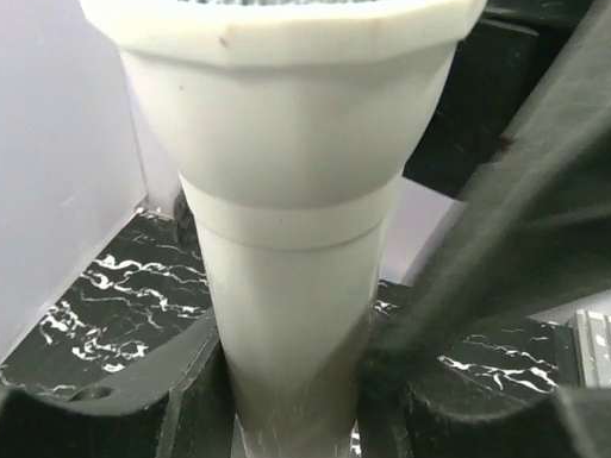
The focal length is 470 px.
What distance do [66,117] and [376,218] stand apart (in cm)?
64.6

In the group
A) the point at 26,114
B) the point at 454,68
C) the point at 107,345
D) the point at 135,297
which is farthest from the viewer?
the point at 135,297

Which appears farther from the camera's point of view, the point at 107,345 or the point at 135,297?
the point at 135,297

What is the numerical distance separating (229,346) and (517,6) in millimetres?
107

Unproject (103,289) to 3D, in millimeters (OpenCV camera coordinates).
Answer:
(-301, 90, 685)

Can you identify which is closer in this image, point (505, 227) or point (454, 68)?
point (505, 227)

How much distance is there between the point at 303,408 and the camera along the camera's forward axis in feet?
0.340

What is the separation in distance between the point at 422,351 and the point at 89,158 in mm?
693

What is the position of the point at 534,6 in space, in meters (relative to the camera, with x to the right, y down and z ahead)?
(0.055, -0.053, 0.114)

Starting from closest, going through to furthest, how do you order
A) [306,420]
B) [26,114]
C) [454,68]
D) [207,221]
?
[207,221] → [306,420] → [454,68] → [26,114]

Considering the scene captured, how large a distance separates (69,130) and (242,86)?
659mm

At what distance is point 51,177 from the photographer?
0.614m

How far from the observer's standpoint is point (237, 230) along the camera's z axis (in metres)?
0.073

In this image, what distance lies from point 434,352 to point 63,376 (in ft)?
2.025

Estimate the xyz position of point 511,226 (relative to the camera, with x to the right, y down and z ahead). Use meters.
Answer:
(0.034, 0.000, 0.078)

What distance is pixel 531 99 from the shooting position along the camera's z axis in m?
0.122

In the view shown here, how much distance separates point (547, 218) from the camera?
8.5 cm

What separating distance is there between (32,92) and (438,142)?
1.856ft

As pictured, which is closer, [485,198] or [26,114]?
[485,198]

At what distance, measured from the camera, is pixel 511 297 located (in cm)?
9.8

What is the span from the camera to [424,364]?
86mm

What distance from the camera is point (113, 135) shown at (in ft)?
2.346

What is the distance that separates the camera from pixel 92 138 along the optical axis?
2.206 ft
